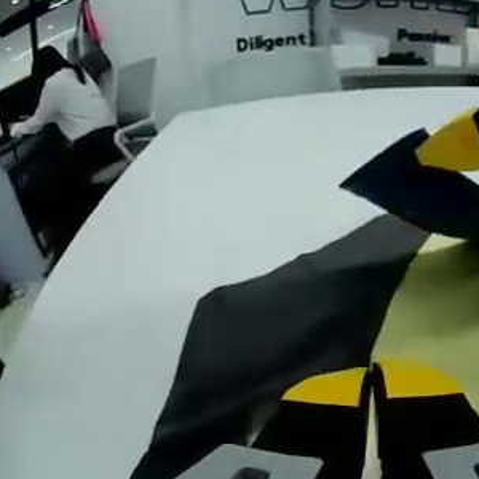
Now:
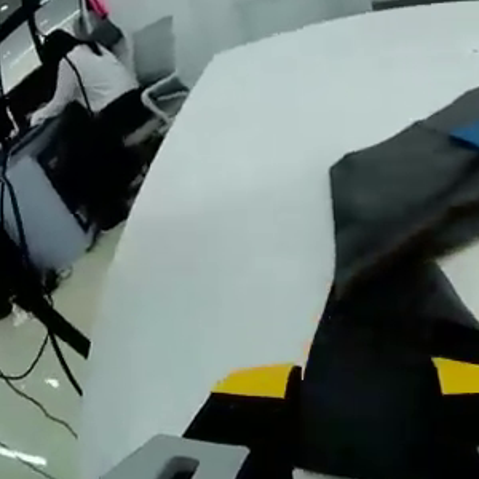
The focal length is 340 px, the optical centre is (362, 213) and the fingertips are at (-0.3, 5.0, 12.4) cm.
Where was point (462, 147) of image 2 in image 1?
[326, 301]
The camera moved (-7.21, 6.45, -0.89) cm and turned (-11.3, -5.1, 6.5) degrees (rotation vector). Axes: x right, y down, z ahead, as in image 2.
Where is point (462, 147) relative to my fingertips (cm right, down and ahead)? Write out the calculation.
In image 1: (326, 301)
Lens distortion: small
Corrected for the turn = (326, 301) rotated by (11.3, 5.1, -6.5) degrees = (363, 234)
Disparity in x = 363 - 462 = -99 px
Pixels from centre = 363 - 362 = 1 px
Depth = (focal length × move right - pixels from centre × move ahead) / disparity = (340 × (-7.21) - 1 × (-0.89)) / (-99) = (-2451.4 - (-0.89)) / (-99) = -2450.51 / (-99) = 24.8 cm
Right of the camera ≈ 7.6 cm
Down from the camera ≈ -5.0 cm
From the fingertips = (right, down, depth) - fingertips = (7.6, -5.0, 24.8) - (-0.3, 5.0, 12.4) = (7.9, -10.0, 12.4) cm
Would the fingertips close on that exact spot? no
